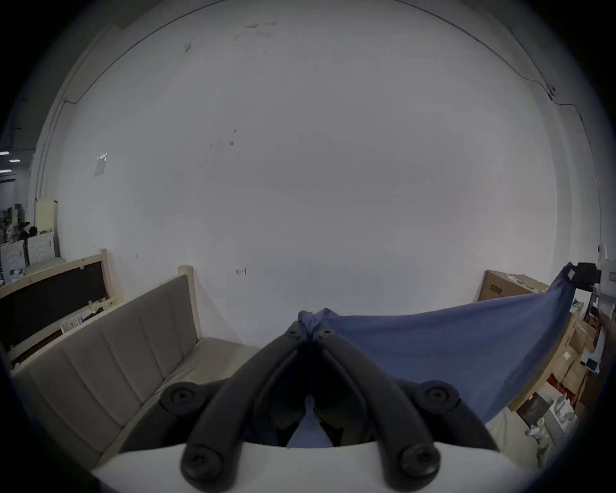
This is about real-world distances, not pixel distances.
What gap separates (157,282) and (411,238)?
4.228 ft

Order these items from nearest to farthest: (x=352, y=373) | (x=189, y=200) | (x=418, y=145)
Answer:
1. (x=352, y=373)
2. (x=418, y=145)
3. (x=189, y=200)

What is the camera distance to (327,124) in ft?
2.01

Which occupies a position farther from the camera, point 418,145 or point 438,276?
point 438,276

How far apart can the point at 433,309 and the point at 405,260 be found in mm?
327

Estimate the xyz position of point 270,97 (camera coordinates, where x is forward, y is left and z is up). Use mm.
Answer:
(598, 161, 639)

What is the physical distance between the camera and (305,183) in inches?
26.04

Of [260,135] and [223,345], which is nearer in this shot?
[260,135]

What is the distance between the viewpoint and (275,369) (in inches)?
2.55

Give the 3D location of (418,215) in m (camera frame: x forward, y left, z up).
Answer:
(0.656, -0.454, 0.130)

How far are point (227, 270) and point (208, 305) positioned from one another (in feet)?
0.75

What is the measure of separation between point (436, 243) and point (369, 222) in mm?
331

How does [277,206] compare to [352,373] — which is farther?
[277,206]

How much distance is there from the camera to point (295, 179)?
0.66 meters

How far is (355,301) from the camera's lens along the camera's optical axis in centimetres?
73.3

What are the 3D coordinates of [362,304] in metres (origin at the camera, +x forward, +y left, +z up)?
(0.733, -0.232, -0.242)

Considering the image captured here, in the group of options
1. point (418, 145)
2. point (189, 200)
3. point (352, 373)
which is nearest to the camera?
point (352, 373)

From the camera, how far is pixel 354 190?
656 mm

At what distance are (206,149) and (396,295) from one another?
1.06m

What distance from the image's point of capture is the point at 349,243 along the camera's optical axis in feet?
2.27

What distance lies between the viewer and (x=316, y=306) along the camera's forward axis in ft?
2.44

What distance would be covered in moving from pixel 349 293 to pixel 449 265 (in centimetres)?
49.9

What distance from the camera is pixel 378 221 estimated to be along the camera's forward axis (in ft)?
2.20
